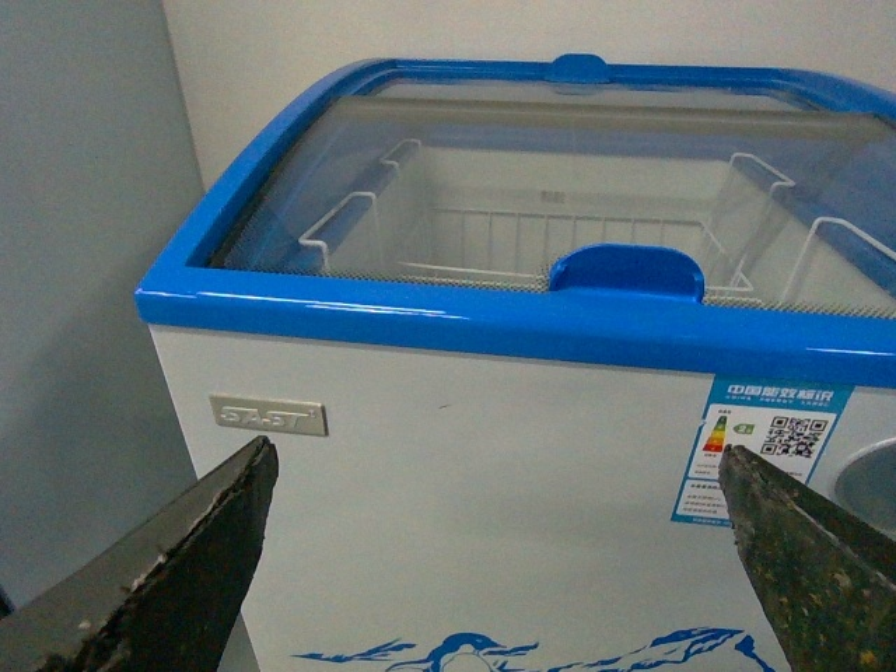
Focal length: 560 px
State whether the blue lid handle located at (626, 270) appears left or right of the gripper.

right

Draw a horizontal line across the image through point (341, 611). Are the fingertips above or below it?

Above.

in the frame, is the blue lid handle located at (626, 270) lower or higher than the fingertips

Higher.

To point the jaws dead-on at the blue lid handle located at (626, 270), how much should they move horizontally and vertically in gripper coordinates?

Right 3.2 in and down 1.6 in.

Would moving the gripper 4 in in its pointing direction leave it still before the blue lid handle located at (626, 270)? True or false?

True.

